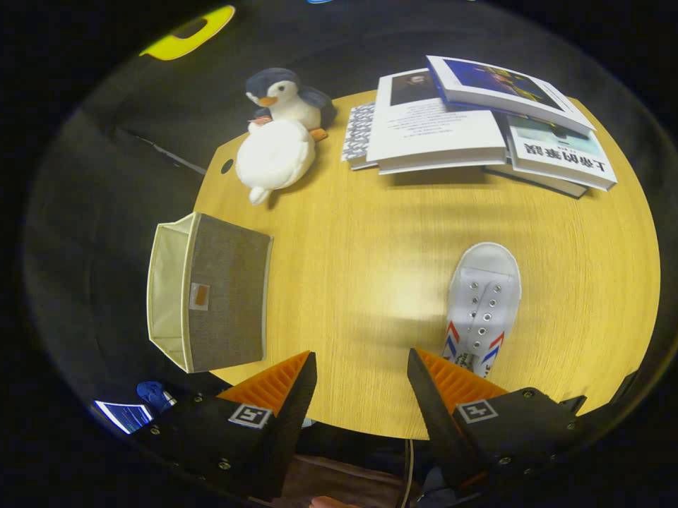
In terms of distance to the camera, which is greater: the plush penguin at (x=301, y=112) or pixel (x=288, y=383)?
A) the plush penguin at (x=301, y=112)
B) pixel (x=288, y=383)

A

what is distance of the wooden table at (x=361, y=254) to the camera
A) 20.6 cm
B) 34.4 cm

B

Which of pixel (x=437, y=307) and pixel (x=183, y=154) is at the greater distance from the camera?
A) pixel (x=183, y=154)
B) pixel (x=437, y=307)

A

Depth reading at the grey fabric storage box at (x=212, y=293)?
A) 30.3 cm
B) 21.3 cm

A

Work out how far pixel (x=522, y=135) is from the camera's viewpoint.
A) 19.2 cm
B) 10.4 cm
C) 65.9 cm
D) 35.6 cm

A

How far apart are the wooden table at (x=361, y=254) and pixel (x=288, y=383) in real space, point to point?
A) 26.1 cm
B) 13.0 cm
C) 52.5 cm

A

